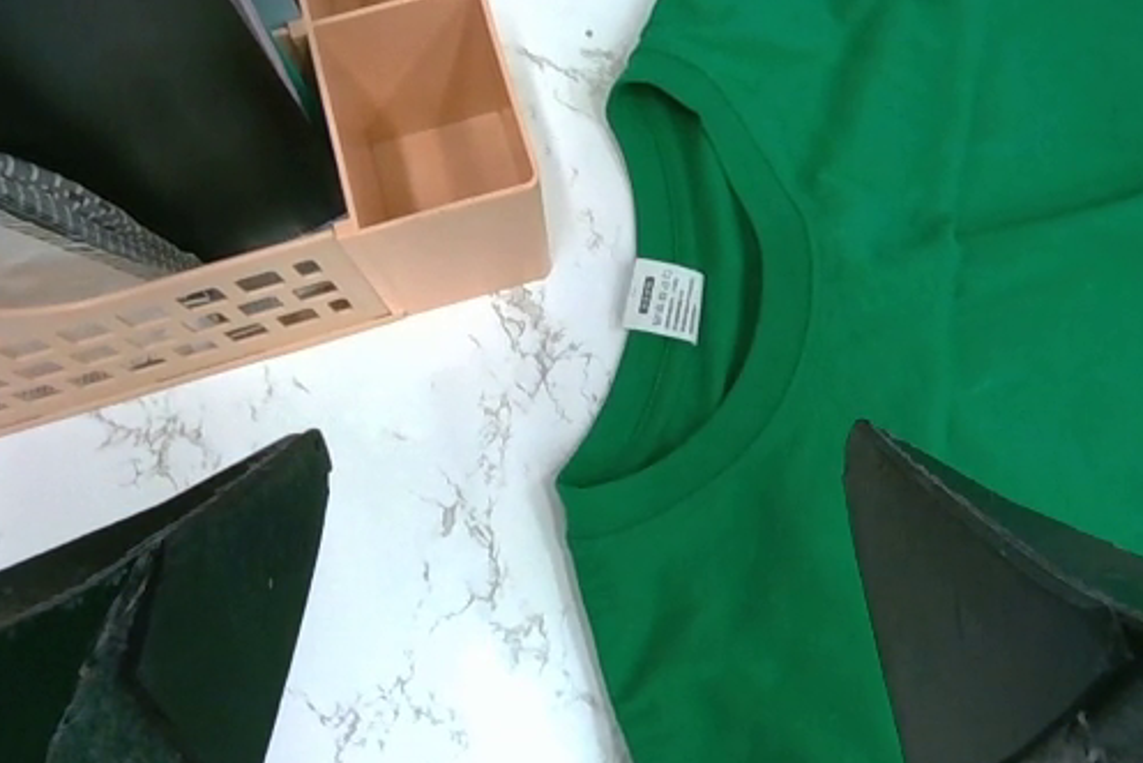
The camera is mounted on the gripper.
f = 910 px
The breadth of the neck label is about 3.0 cm.
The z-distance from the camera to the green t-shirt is 39.3 cm.
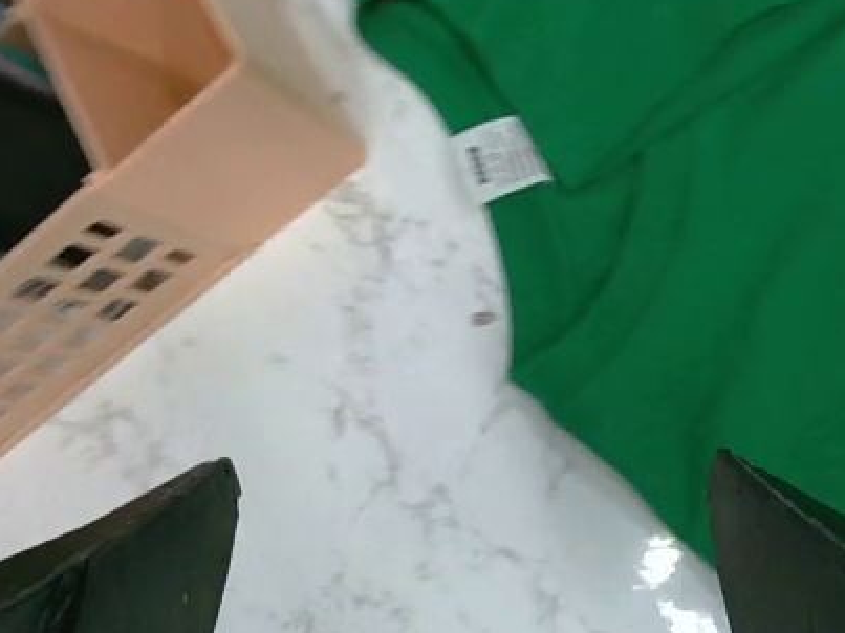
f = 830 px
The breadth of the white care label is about 2.8 cm.
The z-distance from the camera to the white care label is 31.3 cm.
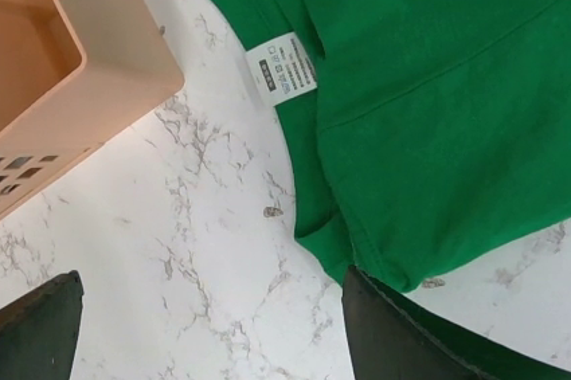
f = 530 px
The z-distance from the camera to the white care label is 25.6 cm.
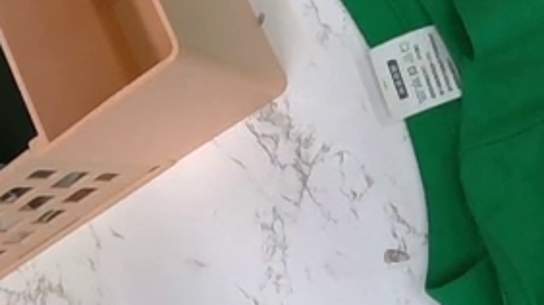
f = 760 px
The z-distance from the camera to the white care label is 29.2 cm.
